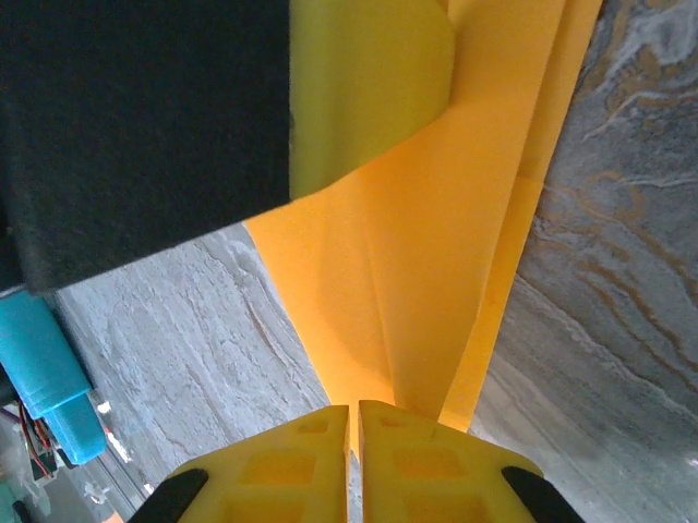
From where this photo was taken, how far away is the creased paper at x=436, y=251?
Around 8.6 cm.
Would you say the spot at x=177, y=477 lies more than 10 cm from where the camera is?
no
Camera distance of the spot at x=522, y=463?
It's about 6.4 cm away.
